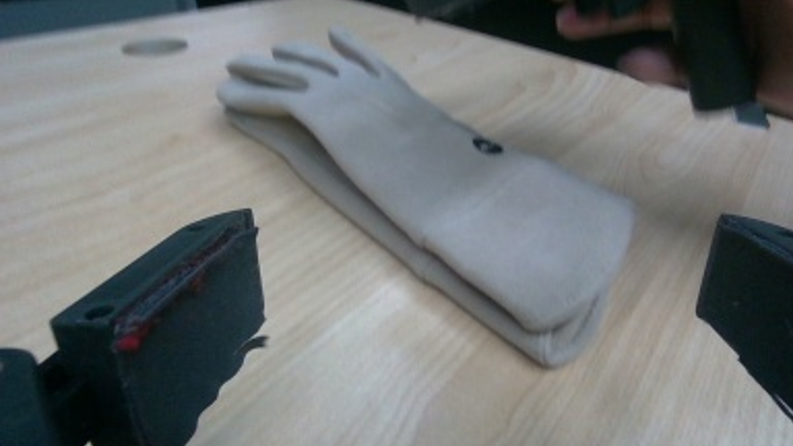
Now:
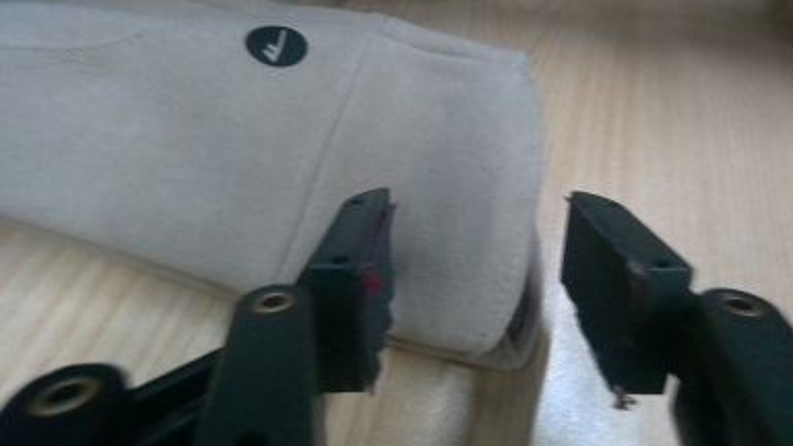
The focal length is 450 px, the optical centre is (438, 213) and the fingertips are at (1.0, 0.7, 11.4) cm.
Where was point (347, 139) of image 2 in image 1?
[507, 193]
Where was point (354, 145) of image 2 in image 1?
[509, 198]
